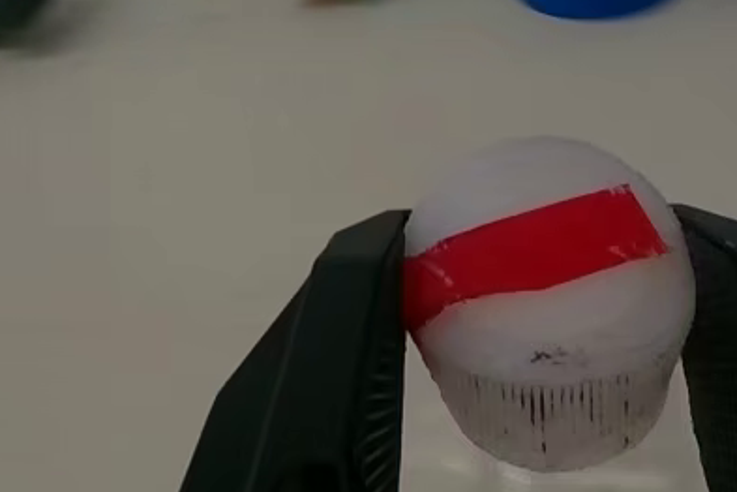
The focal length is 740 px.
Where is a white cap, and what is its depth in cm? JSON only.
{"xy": [548, 299], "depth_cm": 7.5}
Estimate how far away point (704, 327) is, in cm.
8.4
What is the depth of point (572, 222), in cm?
8.0
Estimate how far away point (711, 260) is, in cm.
8.3
